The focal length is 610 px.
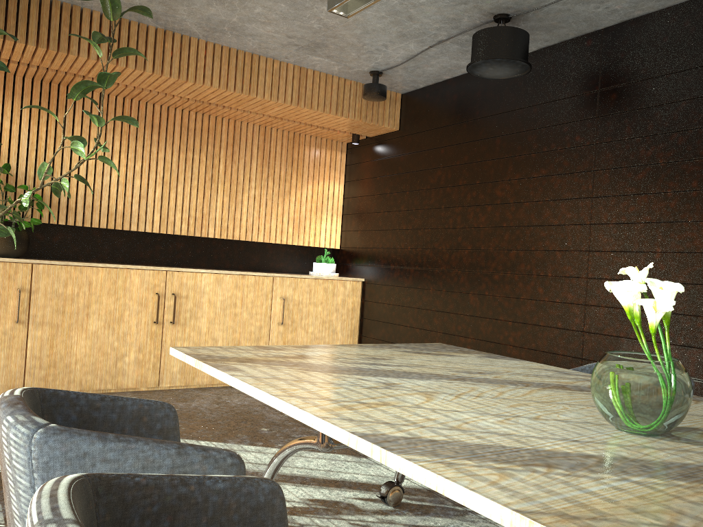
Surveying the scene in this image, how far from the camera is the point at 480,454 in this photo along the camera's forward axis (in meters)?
1.57

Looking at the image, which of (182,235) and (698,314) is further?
(182,235)

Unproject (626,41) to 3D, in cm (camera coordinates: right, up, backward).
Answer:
(217, 175, -480)

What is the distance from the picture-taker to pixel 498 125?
5.89m

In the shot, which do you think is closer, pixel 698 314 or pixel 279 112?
pixel 698 314

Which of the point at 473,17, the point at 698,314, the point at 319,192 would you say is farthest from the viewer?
the point at 319,192

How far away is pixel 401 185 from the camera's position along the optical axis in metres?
7.11

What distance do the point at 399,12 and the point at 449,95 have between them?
171 centimetres

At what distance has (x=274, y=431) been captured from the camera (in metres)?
5.01

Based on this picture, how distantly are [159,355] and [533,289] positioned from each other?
3758mm

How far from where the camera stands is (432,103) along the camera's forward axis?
6.74 metres

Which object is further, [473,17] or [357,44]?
[357,44]

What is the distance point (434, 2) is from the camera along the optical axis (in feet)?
15.5

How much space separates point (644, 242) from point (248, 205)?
14.8 ft

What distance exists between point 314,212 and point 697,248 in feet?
15.4

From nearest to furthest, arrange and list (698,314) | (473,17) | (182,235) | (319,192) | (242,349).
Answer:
(242,349), (698,314), (473,17), (182,235), (319,192)

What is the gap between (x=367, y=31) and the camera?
5.41 metres

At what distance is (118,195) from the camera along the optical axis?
259 inches

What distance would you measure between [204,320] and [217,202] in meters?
1.49

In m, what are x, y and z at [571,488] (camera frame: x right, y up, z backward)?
(0.49, -0.50, -1.35)

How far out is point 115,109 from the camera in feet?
21.6

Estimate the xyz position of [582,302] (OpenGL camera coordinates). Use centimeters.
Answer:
(189, -32, -499)

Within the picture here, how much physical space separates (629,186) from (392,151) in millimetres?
3173
